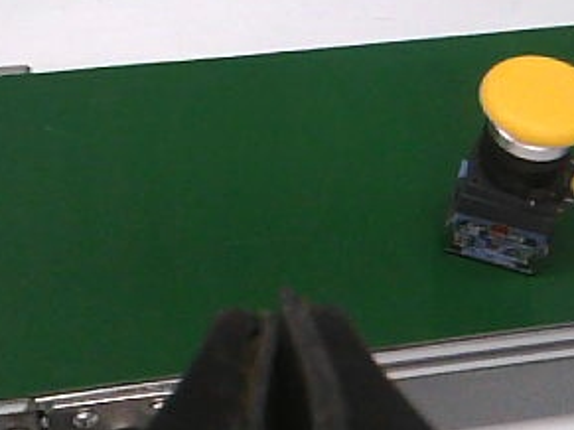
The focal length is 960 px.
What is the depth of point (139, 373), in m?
0.318
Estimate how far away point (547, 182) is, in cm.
31.9
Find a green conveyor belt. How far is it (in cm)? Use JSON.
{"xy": [30, 233], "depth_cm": 35.3}
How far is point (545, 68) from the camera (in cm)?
31.4
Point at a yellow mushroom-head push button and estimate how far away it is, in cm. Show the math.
Position in the image: (517, 178)
Opposite edges: (498, 263), (553, 57)
Size in the image = √((553 - 498)² + (263 - 57)²) = 213 px
Actual size ≈ 7.7 cm
Depth = focal length × actual size / size in the image = 960 × 7.7 / 213 = 34.7 cm
